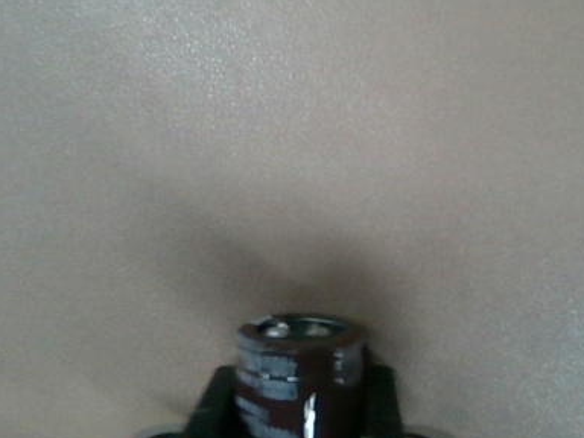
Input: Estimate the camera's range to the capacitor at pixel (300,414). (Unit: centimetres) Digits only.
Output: 13.2
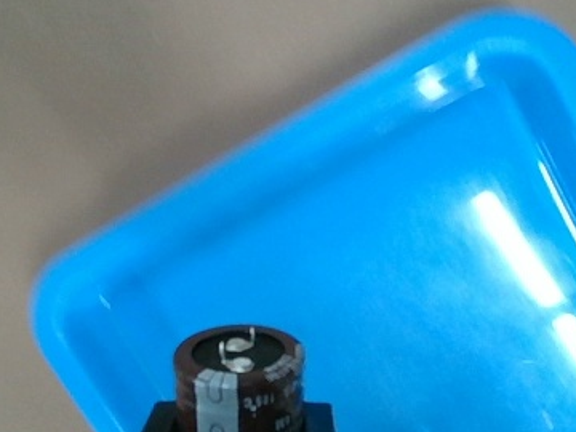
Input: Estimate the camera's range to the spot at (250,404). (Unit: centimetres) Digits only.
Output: 12.7
